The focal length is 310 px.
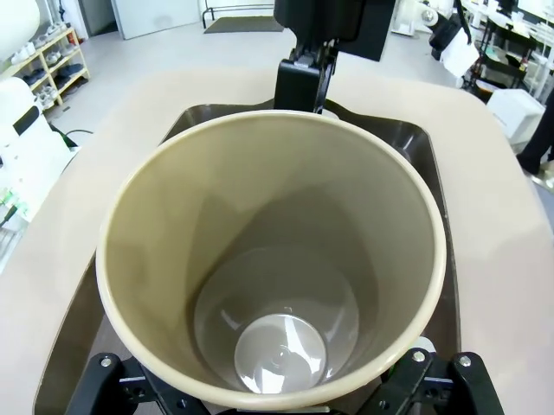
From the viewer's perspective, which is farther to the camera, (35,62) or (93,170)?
(35,62)

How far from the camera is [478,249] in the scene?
9.80 inches

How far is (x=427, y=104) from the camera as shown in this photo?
1.317ft

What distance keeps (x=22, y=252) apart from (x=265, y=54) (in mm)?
2711

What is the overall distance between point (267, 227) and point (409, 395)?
0.298 ft

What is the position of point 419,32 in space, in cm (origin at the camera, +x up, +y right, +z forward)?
(218.4, 170.1, 301.8)

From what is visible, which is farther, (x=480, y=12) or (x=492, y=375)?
(x=480, y=12)

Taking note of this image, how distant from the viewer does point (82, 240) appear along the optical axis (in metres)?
0.276

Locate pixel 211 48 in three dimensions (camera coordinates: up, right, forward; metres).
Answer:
(1.632, -0.640, 2.728)

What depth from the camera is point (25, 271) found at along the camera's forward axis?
253 millimetres

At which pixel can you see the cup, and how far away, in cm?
(269, 260), 15.0 cm

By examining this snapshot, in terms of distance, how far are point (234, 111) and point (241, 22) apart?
11.863 feet

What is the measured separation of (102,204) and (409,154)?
1.129 feet

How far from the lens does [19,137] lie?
0.375 m

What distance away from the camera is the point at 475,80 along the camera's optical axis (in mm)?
1980

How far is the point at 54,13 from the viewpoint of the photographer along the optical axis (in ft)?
6.946

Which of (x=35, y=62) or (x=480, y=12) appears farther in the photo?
(x=35, y=62)

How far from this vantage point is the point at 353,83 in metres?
0.438
